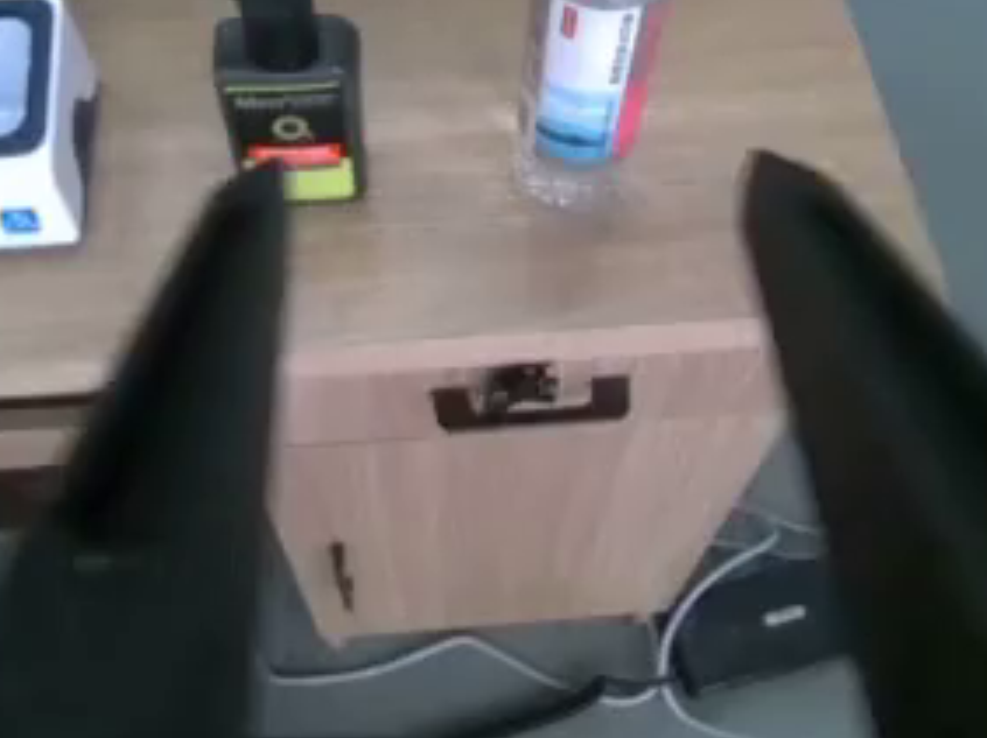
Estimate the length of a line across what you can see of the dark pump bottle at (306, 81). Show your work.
True size ~ 6.2 cm
Edge pixels: (219, 91), (358, 76)
Size in pixels = sqrt((358 - 219)**2 + (91 - 76)**2) = 140 px
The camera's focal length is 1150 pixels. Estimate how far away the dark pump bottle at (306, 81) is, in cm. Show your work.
Distance from the camera = focal length * true size / size in pixels = 1150 * 6.2 / 140 = 50.9 cm
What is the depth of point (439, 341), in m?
0.549
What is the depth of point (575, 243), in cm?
57.6
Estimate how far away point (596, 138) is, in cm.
51.7
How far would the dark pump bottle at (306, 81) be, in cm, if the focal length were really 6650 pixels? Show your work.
Distance from the camera = focal length * true size / size in pixels = 6650 * 6.2 / 140 = 294.5 cm
